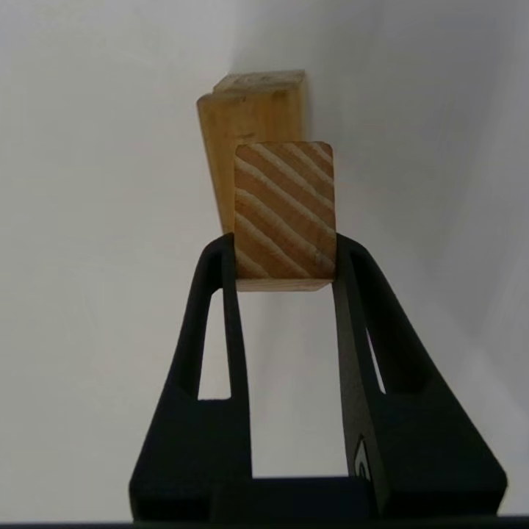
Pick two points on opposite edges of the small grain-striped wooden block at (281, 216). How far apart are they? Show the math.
Real size ≈ 2.4 cm
Edges: (234, 216), (334, 216)
Apparent size = 334 - 234 = 100 px
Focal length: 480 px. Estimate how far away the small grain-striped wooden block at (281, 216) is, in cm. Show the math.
Distance = focal length × real size / apparent size = 480 × 2.4 / 100 = 11.5 cm
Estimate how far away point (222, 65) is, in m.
0.176
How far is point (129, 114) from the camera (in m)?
0.189
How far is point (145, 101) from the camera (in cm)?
18.6
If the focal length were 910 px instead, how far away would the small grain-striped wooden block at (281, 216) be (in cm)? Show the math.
Distance = focal length × real size / apparent size = 910 × 2.4 / 100 = 21.8 cm
